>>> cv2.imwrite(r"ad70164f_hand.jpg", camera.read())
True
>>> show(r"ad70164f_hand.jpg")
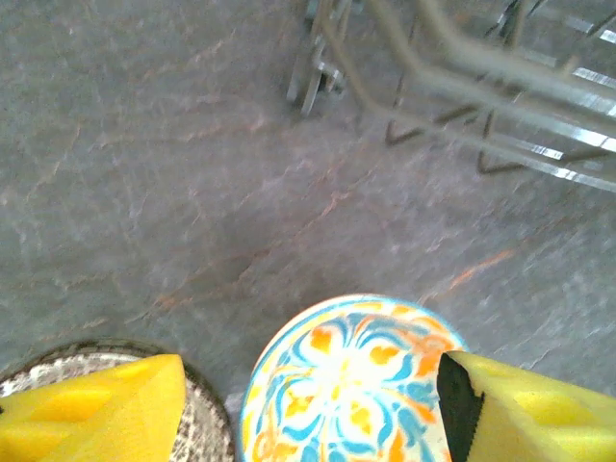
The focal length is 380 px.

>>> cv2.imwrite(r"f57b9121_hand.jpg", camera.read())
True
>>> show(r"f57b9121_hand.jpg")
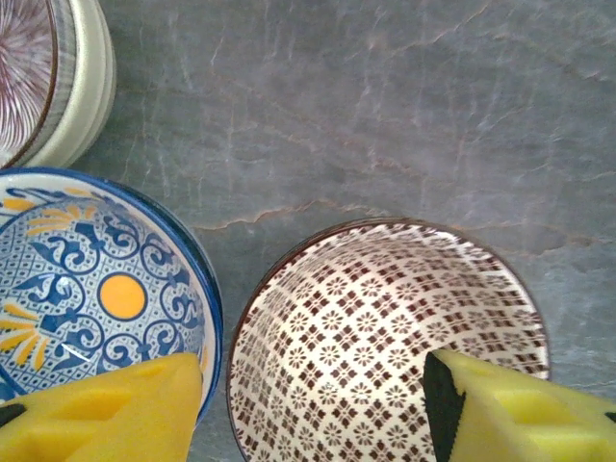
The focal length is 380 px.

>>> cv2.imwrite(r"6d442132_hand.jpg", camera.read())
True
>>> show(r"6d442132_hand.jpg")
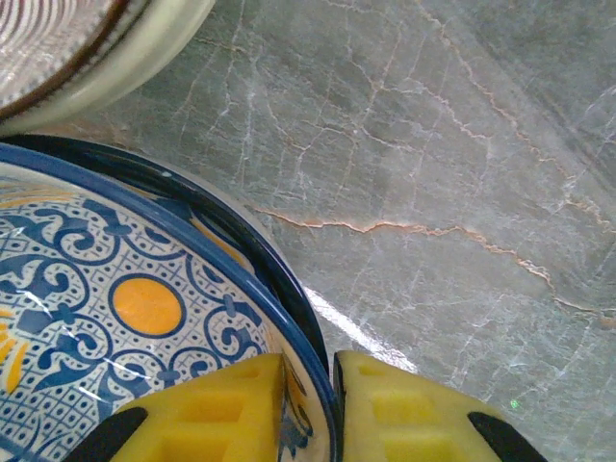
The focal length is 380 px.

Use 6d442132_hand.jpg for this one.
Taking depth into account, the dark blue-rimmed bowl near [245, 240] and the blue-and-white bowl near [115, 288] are 6.2 cm apart.
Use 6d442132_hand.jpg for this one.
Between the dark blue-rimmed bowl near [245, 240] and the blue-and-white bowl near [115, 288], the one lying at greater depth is the blue-and-white bowl.
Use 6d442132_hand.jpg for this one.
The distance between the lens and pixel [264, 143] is 12.5 cm.
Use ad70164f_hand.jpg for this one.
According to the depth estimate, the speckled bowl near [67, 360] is 15.4 cm from the camera.
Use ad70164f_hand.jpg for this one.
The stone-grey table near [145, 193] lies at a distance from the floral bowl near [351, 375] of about 16.5 cm.
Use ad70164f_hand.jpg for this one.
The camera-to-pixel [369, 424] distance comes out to 22.4 cm.
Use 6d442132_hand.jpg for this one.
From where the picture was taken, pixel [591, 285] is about 14.0 cm away.
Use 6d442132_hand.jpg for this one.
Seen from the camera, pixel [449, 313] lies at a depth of 14.7 cm.
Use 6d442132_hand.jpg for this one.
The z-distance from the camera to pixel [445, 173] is 12.7 cm.
